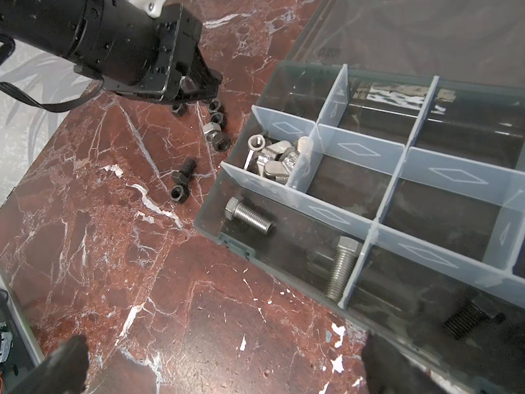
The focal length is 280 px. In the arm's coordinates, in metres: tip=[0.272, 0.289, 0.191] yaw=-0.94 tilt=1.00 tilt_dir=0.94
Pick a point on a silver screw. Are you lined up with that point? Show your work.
Silver screw: pixel (237, 211)
Spot straight below the gripper: (308, 342)
Gap right in the picture: about -0.053 m
Gap up in the picture: about 0.116 m
Picture right, in the arm's axes = (cos(yaw), sin(yaw)) = (cos(-0.94), sin(-0.94)) = (0.590, -0.808)
Picture up, in the arm's axes = (-sin(yaw), cos(yaw)) = (0.808, 0.590)
Move = gap right * picture right + gap up * picture up = -0.053 * (0.590, -0.808) + 0.116 * (0.808, 0.590) = (0.062, 0.111) m
Target = tip + move = (0.272, 0.289) + (0.062, 0.111) = (0.334, 0.400) m
Length of the move = sqrt(0.062^2 + 0.111^2) = 0.127 m
Lined up (within 0.02 m)? 0.127 >= 0.02, so no
